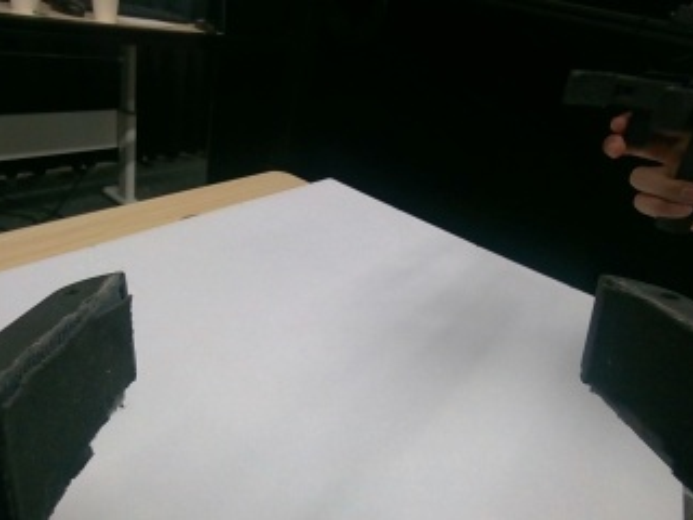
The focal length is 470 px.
What distance is there between point (325, 237) and point (668, 434)?
A: 50.5 cm
B: 13.5 cm
C: 26.1 cm
A: 50.5 cm
Of point (109, 189) and point (325, 237), which is a longer way from the camera?
A: point (109, 189)
B: point (325, 237)
A: point (109, 189)
How far are point (241, 263) and point (150, 131) from each other?
A: 214.3 cm
B: 791.3 cm
C: 1520.7 cm
D: 411.8 cm
A: 214.3 cm
So how far away from us is point (150, 131) in this picture?
A: 231.1 cm
B: 324.1 cm
C: 164.8 cm
A: 231.1 cm
Depth of point (390, 126) from the viewer?
A: 41.9 cm
B: 113.1 cm
C: 186.0 cm
D: 68.8 cm
B: 113.1 cm
Let me know the depth of point (241, 263).
A: 47.6 cm
B: 24.8 cm
A: 47.6 cm
Give me the range from the camera to point (382, 122).
A: 114.6 cm
B: 30.7 cm
C: 59.3 cm
D: 15.9 cm
A: 114.6 cm
20 cm: is point (668, 434) farther than that from the camera?
A: No
B: Yes
A: No
